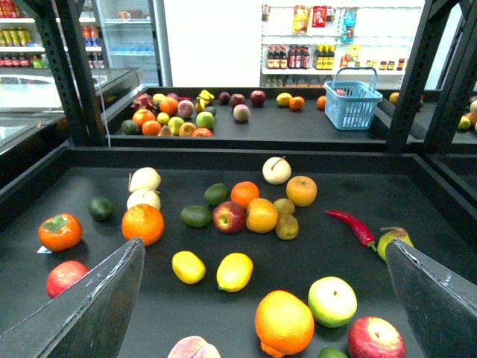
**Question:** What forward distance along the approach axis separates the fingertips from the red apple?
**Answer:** 189 mm

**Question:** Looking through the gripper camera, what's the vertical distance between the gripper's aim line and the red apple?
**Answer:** 356 mm down

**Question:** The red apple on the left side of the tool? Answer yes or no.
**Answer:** No

